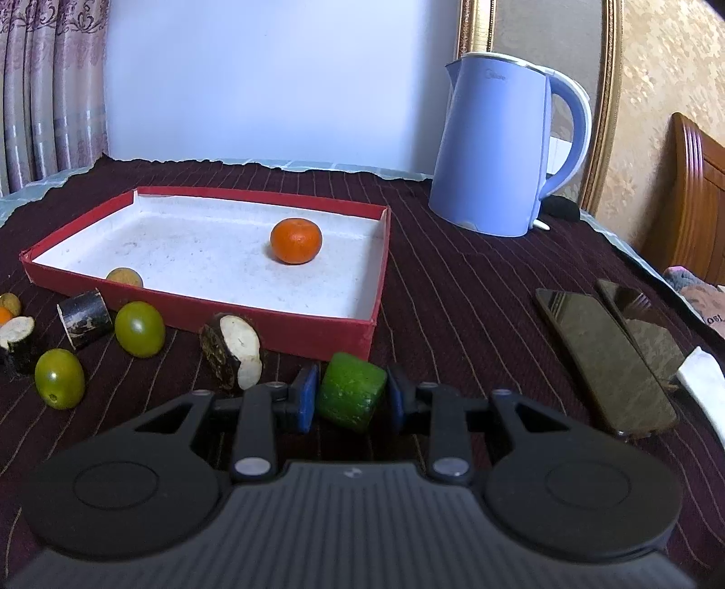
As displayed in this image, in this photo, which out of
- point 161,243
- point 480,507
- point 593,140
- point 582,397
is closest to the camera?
point 480,507

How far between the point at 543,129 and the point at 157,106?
1084 millimetres

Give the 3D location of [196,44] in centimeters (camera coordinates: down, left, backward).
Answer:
(-72.3, 45.9, -72.8)

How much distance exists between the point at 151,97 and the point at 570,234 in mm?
1195

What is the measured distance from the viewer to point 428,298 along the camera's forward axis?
252mm

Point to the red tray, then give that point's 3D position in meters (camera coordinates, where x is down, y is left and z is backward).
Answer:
(290,324), at (0.019, 0.031, -0.172)

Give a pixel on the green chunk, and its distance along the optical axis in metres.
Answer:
(351, 398), 0.121 metres

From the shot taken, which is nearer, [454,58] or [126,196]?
[126,196]

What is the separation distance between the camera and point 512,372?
187 millimetres

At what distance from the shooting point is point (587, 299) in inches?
10.11

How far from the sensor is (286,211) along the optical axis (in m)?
0.335

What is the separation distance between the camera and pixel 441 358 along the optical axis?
0.196 metres

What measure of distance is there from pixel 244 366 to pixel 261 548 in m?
0.117

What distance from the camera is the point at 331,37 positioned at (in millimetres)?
683

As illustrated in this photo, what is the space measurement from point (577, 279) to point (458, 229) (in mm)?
156

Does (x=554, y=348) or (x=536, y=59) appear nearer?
(x=554, y=348)

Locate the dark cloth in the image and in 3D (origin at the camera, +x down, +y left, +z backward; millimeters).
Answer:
[453, 308], at (15, -76, -242)

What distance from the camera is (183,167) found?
56.1cm

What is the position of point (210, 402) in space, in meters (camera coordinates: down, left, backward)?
(0.031, 0.038, -0.081)

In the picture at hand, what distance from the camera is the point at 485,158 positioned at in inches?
14.13
